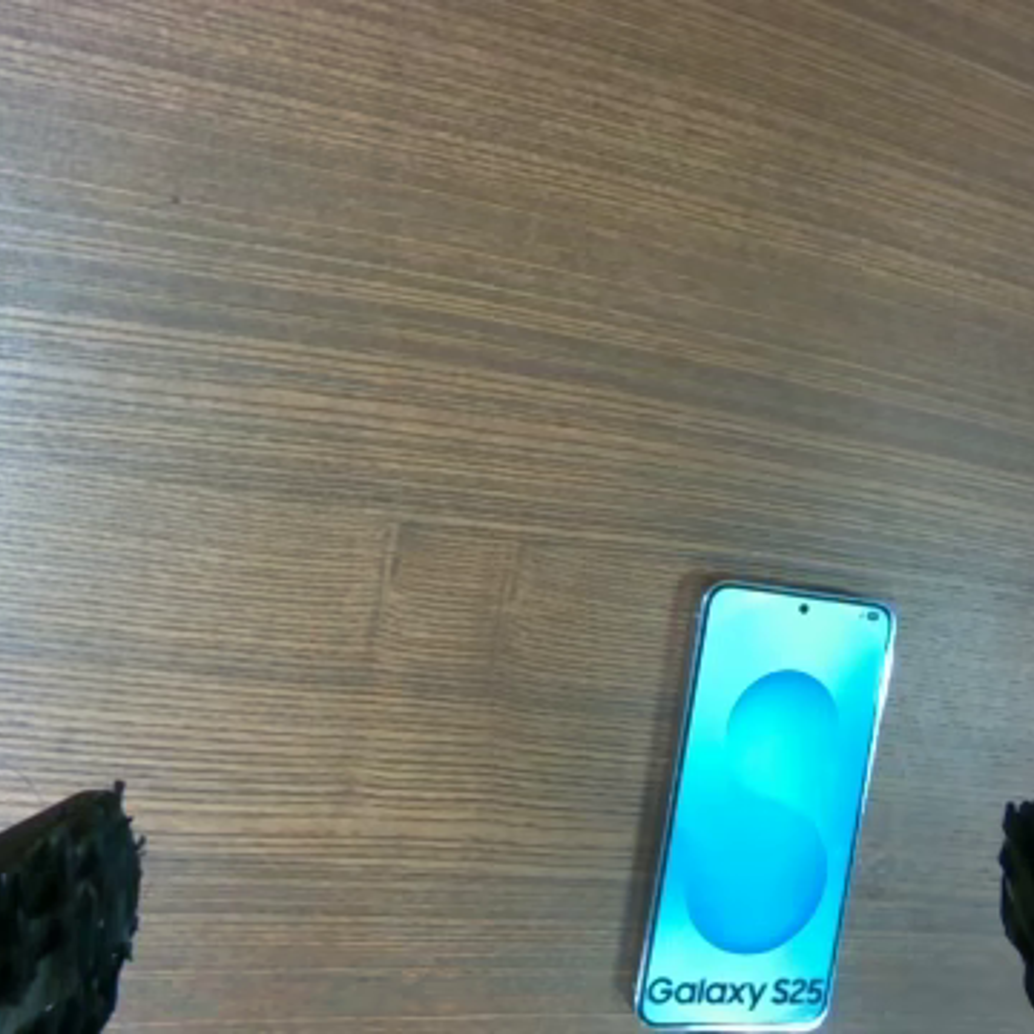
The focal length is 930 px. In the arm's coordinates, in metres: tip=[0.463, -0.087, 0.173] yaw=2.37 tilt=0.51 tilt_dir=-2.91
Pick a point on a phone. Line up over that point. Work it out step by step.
Phone: at (794, 650)
Spot straight below the gripper: (401, 613)
Error right in the picture ≈ 0.125 m
Error up in the picture ≈ -0.015 m
Picture right, in the arm's axes = (cos(yaw), sin(yaw)) = (cos(2.37), sin(2.37)) = (-0.717, 0.697)
Picture up, in the arm's axes = (-sin(yaw), cos(yaw)) = (-0.697, -0.717)
Move = error right * picture right + error up * picture up = 0.125 * (-0.717, 0.697) + (-0.015) * (-0.697, -0.717) = (-0.079, 0.098) m
Target = tip + move = (0.463, -0.087) + (-0.079, 0.098) = (0.384, 0.011) m
Length of the move = sqrt((-0.079)^2 + 0.098^2) = 0.126 m
Lined up before the move (within 0.02 m)? 0.126 >= 0.02, so no
